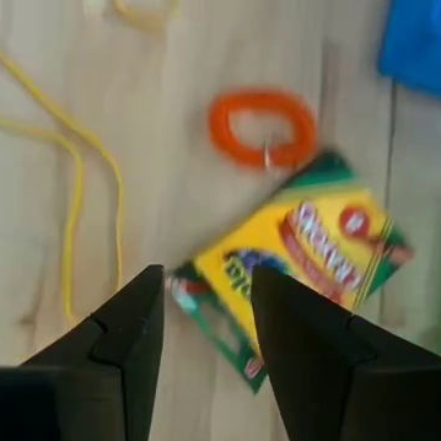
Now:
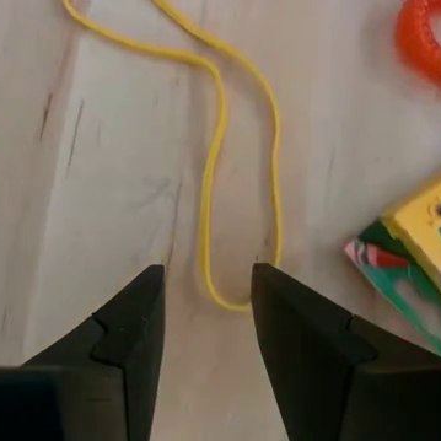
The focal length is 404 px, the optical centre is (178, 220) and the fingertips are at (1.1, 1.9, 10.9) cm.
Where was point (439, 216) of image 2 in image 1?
[225, 259]
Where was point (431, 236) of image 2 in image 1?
[219, 273]
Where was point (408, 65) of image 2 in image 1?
[217, 145]
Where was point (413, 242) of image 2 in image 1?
[207, 278]
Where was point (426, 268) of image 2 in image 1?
[216, 295]
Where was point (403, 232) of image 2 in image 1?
[202, 271]
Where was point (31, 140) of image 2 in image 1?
out of view
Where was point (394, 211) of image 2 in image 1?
[197, 256]
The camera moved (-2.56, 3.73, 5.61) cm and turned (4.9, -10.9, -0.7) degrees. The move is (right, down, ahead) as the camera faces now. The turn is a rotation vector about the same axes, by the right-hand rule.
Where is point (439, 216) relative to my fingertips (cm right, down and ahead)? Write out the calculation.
Match in image 1: (225, 259)
Lens distortion: small
Without the rotation = (225, 259) rotated by (-4.9, 10.9, 0.7) degrees = (306, 298)
Parallax in x = 306 - 439 = -133 px
Pixels from centre = 306 - 178 = 128 px
Depth = (focal length · move right - pixels from centre · move ahead) / parallax = (404 · (-2.56) - 128 · 5.61) / (-133) = (-1034.24 - 718.08) / (-133) = -1752.32 / (-133) = 13.2 cm
Right of the camera = (x - centre x) · depth / focal length = (439 - 178) · 13.2 / 404 = 8.5 cm
Down from the camera = (y - centre y) · depth / focal length = (216 - 220) · 13.2 / 404 = -0.1 cm
Offset = (right, down, depth) - fingertips = (8.5, -0.1, 13.2) - (1.1, 1.9, 10.9) = (7.4, -2.0, 2.3) cm
Between the fingers? no
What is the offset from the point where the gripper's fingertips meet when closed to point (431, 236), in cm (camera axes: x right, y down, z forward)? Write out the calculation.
Match in image 1: (219, 273)
Lens distortion: small
Without the rotation = (219, 273) rotated by (-4.9, 10.9, 0.7) degrees = (300, 313)
Parallax in x = 300 - 431 = -131 px
Pixels from centre = 300 - 178 = 122 px
Depth = (focal length · move right - pixels from centre · move ahead) / parallax = (404 · (-2.56) - 122 · 5.61) / (-131) = (-1034.24 - 684.42) / (-131) = -1718.66 / (-131) = 13.1 cm
Right of the camera = (x - centre x) · depth / focal length = (431 - 178) · 13.1 / 404 = 8.2 cm
Down from the camera = (y - centre y) · depth / focal length = (236 - 220) · 13.1 / 404 = 0.5 cm
Offset = (right, down, depth) - fingertips = (8.2, 0.5, 13.1) - (1.1, 1.9, 10.9) = (7.1, -1.4, 2.2) cm
Between the fingers? no
